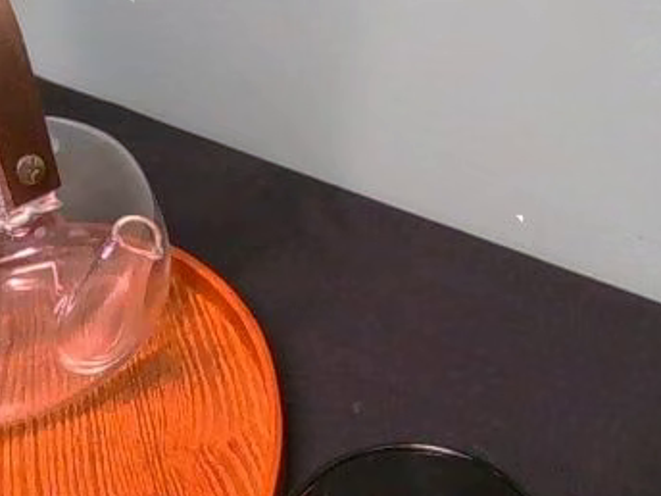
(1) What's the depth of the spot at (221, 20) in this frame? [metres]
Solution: about 0.467 m
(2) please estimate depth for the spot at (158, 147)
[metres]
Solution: about 0.511 m
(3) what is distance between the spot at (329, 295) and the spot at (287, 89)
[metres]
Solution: about 0.151 m
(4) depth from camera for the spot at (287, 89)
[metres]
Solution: about 0.452 m
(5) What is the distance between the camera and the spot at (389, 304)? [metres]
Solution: about 0.346 m
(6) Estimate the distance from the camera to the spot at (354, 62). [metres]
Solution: about 0.409 m
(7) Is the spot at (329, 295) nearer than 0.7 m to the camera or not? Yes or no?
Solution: yes
